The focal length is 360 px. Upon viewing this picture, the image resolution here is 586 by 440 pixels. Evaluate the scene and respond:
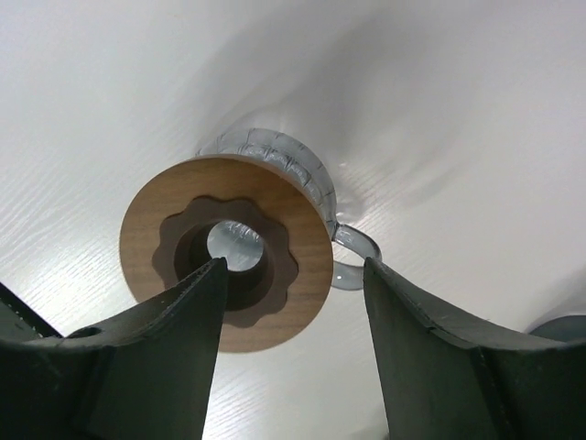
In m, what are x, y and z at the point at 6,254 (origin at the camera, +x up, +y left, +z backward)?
(-0.026, 0.240, -0.292)

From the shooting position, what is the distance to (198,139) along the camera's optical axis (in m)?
0.251

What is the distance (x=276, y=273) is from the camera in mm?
164

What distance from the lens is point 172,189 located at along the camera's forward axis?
0.153 m

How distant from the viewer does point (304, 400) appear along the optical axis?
1.078 feet

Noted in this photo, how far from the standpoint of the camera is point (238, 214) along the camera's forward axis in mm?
154

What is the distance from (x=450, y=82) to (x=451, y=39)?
25 mm

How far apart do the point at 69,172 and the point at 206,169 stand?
17.6 cm

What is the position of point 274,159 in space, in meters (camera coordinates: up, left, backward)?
(0.037, 0.014, -0.211)

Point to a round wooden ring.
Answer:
[302,229]

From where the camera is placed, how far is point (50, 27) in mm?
230

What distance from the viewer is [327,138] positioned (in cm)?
24.6

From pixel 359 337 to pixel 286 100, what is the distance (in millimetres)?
198

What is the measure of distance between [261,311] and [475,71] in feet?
0.646

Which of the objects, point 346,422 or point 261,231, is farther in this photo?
point 346,422

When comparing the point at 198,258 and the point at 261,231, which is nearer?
the point at 261,231

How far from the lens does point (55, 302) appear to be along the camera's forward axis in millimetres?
306

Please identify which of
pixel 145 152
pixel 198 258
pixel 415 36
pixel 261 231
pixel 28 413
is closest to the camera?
pixel 28 413
